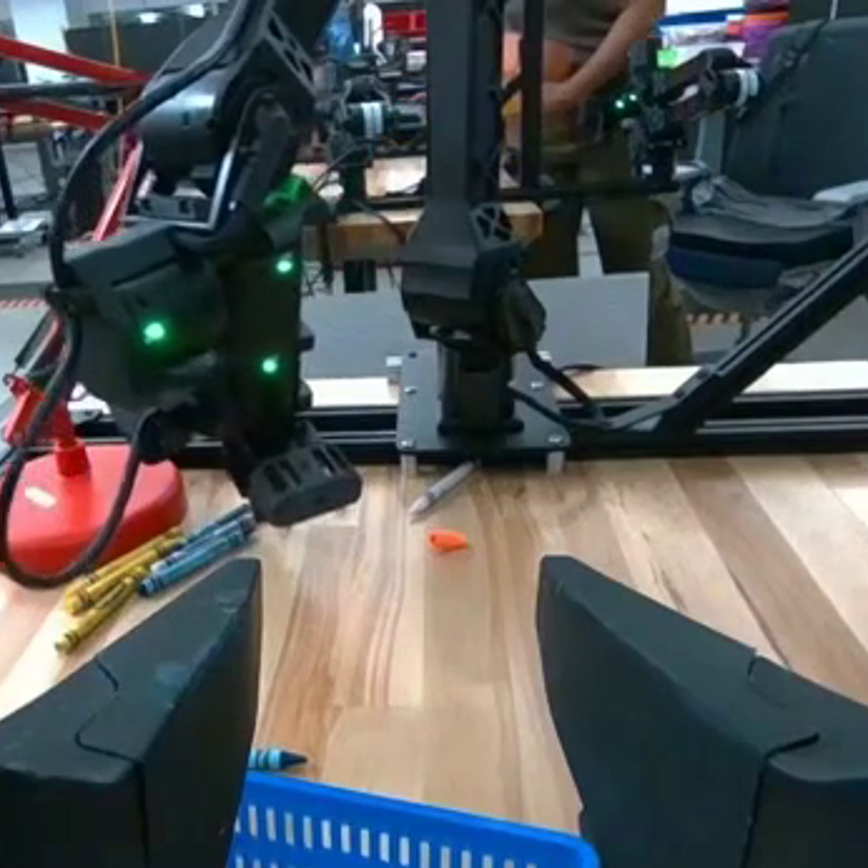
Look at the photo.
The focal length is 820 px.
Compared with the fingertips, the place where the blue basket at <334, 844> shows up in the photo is lower.
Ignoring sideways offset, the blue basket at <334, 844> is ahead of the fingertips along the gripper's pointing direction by 12.6 cm.
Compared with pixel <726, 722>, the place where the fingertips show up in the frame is higher.
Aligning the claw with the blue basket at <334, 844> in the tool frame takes 0.9 cm to the left and 17.0 cm down.
